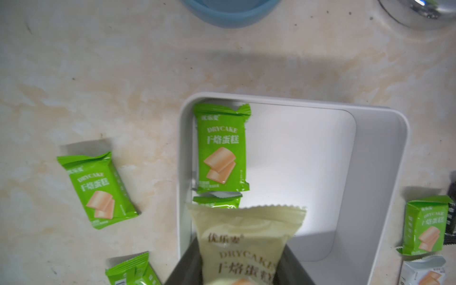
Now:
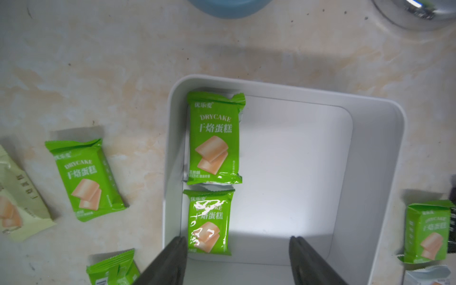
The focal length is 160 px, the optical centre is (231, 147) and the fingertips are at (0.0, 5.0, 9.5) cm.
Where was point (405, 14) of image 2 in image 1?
[410, 13]
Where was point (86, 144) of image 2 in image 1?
[97, 158]
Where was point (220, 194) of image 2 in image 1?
[228, 199]
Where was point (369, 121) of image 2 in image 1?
[372, 126]
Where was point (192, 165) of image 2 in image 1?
[201, 176]
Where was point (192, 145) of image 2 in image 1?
[201, 156]
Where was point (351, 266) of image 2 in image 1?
[354, 261]
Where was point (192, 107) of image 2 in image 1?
[199, 120]
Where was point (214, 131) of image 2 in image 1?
[221, 143]
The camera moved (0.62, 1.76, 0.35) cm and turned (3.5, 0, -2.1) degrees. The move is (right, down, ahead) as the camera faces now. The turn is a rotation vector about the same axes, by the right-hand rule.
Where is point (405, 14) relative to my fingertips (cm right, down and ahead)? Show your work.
Match in image 1: (410, 13)
Lens distortion: small
Without the rotation = (410, 13) rotated by (-3.5, 0, 2.1) degrees = (406, 35)
Disparity in y = 35 - 14 = 21 px
Pixels from centre = 35 - 147 = -112 px
Depth = (focal length * move down - pixels from centre * move ahead) / disparity = (160 * 1.76 - (-112) * 0.35) / 21 = (281.6 - (-39.2)) / 21 = 320.8 / 21 = 15.3 cm
Right of the camera: about 16.7 cm
Down from the camera: about -12.0 cm
Offset = (right, down, depth) - fingertips = (16.7, -12.0, 15.3) - (0.0, 5.0, 9.5) = (16.7, -17.0, 5.8) cm
Between the fingers? no
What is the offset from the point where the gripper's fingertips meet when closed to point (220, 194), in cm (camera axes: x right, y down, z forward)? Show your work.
Match in image 1: (228, 199)
Lens distortion: small
Without the rotation = (228, 199) rotated by (-3.5, 0, 2.1) degrees = (226, 210)
Disparity in y = 210 - 194 = 16 px
Pixels from centre = 210 - 147 = 63 px
Depth = (focal length * move down - pixels from centre * move ahead) / disparity = (160 * 1.76 - 63 * 0.35) / 16 = (281.6 - 22.05) / 16 = 259.55 / 16 = 16.2 cm
Right of the camera: about -1.1 cm
Down from the camera: about 4.4 cm
Offset = (right, down, depth) - fingertips = (-1.1, 4.4, 16.2) - (0.0, 5.0, 9.5) = (-1.1, -0.6, 6.7) cm
Between the fingers? no
